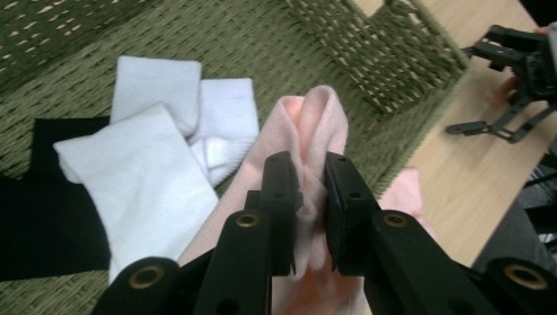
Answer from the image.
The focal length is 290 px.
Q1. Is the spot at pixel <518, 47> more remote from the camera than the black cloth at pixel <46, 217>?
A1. yes

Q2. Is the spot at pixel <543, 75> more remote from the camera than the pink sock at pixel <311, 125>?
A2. yes

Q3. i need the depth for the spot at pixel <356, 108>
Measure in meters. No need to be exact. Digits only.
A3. 0.31

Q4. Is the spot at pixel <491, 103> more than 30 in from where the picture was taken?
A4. no

